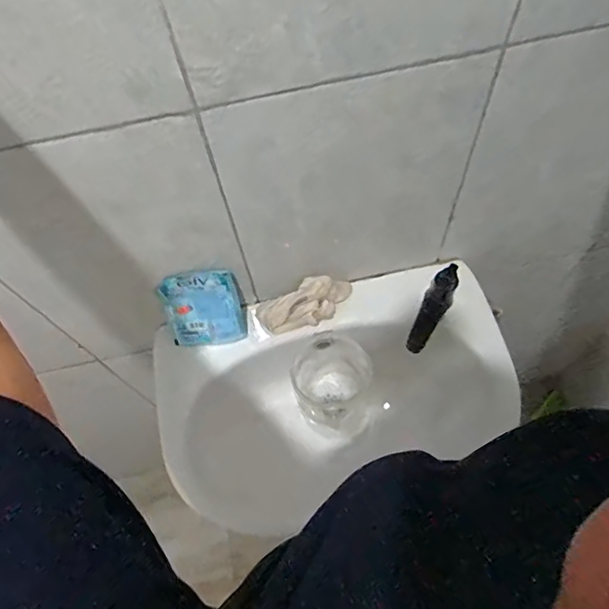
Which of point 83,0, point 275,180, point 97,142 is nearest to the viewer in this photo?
point 83,0

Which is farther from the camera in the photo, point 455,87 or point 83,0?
point 455,87

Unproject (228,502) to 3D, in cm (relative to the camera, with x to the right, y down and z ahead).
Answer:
(-9.0, 23.5, 59.9)

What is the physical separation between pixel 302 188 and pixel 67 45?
0.757ft

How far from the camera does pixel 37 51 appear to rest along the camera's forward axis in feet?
1.062

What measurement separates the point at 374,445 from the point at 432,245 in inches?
10.95

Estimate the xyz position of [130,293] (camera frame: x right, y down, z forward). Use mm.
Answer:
(-208, -13, 602)

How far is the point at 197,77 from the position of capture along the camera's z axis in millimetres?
363

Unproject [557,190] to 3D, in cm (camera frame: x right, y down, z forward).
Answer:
(29.5, -13.3, 58.8)

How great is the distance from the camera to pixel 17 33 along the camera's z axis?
311mm

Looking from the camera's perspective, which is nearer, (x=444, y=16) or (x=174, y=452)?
(x=444, y=16)

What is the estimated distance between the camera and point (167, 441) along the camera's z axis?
59.6 centimetres

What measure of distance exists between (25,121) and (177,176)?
0.124 metres

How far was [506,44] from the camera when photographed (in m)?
0.392

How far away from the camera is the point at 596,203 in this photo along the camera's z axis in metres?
0.610

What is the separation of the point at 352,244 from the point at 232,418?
0.273m

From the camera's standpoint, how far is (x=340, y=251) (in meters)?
0.625

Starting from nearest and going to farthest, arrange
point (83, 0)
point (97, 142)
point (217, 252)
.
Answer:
point (83, 0) → point (97, 142) → point (217, 252)

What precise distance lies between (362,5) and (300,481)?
547 millimetres

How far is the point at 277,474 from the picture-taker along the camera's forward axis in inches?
25.71

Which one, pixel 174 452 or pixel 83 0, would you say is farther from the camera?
pixel 174 452

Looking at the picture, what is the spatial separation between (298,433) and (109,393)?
299 mm

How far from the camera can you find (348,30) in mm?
351
